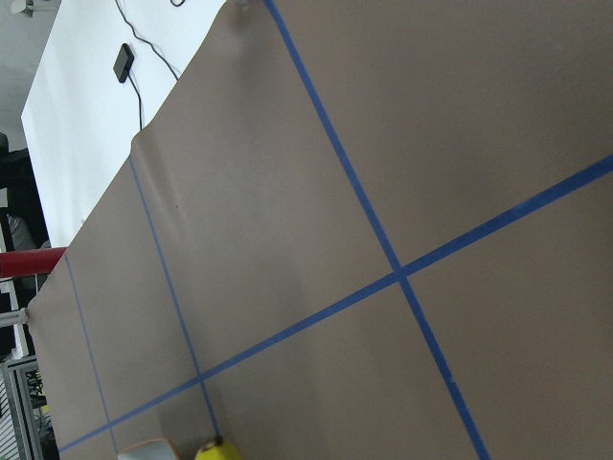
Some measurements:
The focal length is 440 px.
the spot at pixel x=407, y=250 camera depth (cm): 40.5
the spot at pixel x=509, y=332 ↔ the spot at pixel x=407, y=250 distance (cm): 10.7
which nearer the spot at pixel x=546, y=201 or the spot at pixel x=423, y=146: spot at pixel x=546, y=201
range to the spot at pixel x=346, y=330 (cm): 45.8
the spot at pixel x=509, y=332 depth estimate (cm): 35.0
